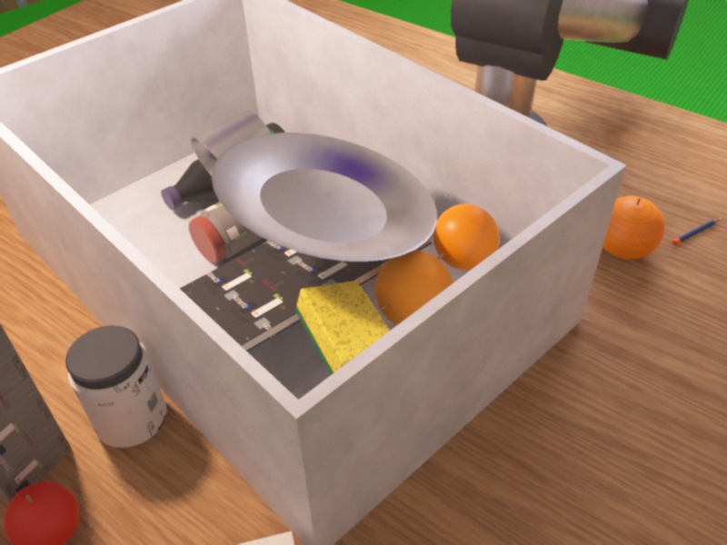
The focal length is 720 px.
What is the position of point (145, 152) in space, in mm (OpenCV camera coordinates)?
(-305, -169, 1009)

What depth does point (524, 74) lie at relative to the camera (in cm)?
93.3

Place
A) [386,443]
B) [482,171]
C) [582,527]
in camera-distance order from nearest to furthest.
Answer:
[386,443]
[582,527]
[482,171]

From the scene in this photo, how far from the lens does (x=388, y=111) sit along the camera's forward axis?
0.877m

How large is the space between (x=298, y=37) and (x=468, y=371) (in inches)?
20.39

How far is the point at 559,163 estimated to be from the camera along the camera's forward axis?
2.353ft

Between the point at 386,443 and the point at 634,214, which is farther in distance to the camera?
the point at 634,214

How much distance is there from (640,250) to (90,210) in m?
0.613

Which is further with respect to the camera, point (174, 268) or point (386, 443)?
point (174, 268)

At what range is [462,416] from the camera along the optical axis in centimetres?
71.1

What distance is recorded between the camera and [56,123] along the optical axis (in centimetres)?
89.3

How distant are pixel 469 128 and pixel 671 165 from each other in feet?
1.333

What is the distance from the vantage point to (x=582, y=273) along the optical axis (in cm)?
74.6

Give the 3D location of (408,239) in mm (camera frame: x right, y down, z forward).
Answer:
(44, -32, 697)

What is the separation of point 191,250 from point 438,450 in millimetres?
414

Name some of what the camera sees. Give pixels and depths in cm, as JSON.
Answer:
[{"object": "sponge", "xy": [340, 322], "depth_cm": 65.1}, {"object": "plate", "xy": [323, 196], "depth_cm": 74.5}, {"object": "pen", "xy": [694, 232], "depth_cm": 92.1}, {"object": "jar", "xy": [116, 385], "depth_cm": 65.6}]

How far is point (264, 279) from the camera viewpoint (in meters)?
0.761

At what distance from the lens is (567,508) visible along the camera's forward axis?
66.6 cm
